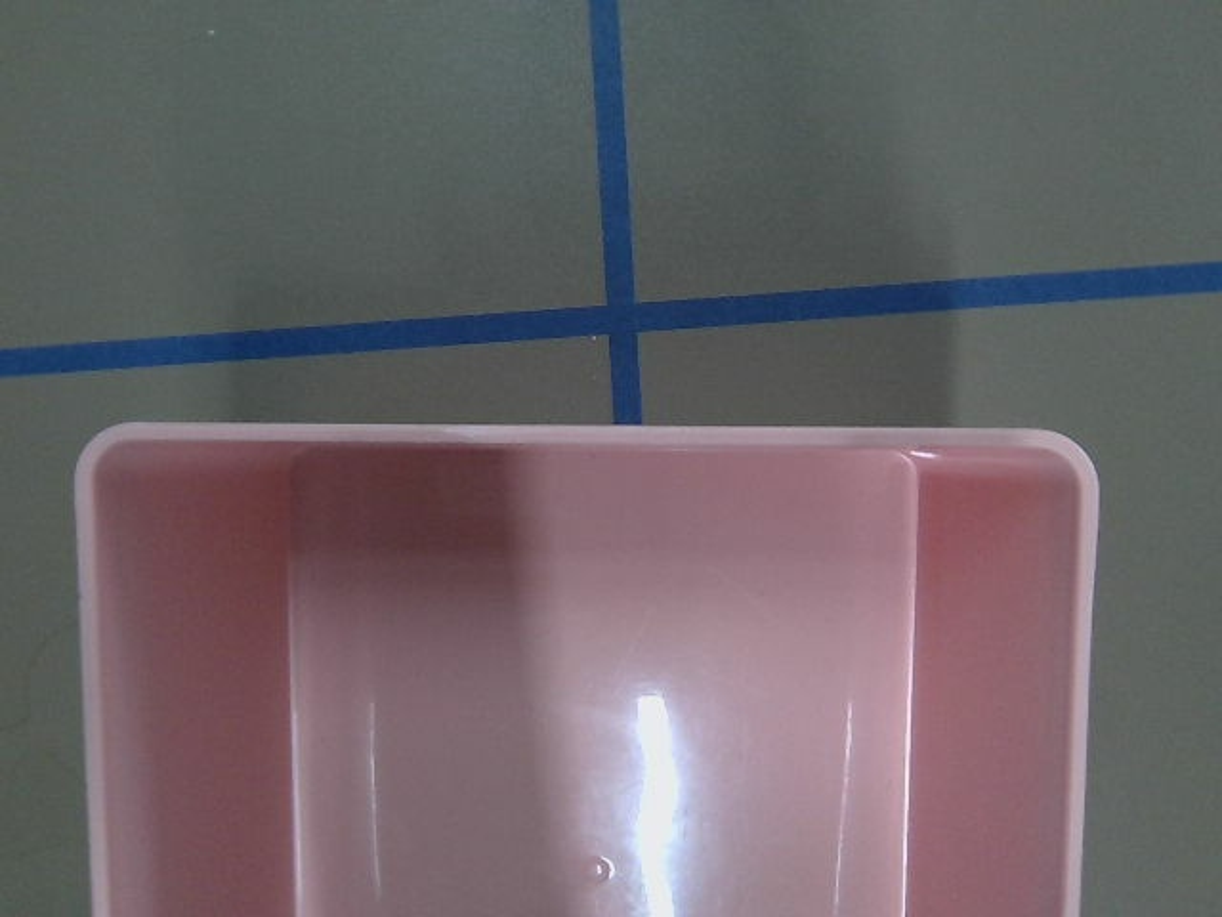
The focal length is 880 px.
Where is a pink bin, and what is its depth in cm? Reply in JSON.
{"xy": [413, 669], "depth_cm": 31.8}
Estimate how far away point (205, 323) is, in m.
0.32
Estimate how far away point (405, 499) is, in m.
0.31
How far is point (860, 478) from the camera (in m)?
0.31
